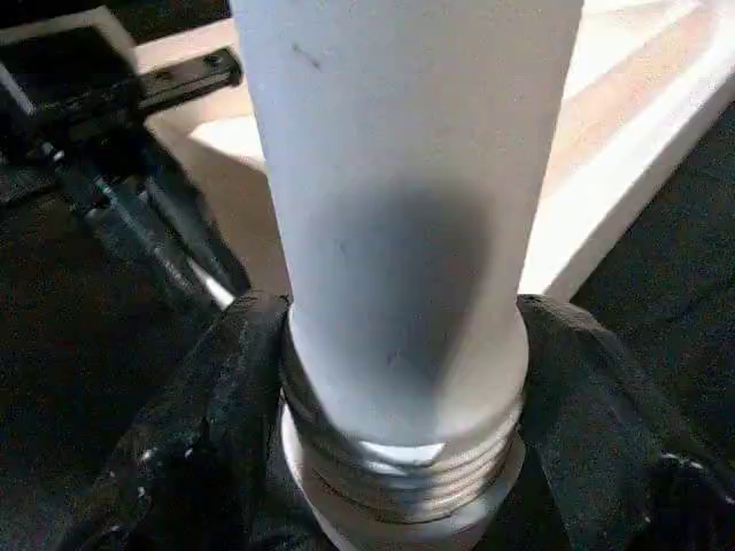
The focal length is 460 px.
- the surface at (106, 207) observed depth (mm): 162
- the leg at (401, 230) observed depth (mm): 53
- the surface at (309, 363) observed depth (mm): 75
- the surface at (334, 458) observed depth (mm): 81
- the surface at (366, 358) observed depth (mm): 67
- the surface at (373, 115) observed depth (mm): 45
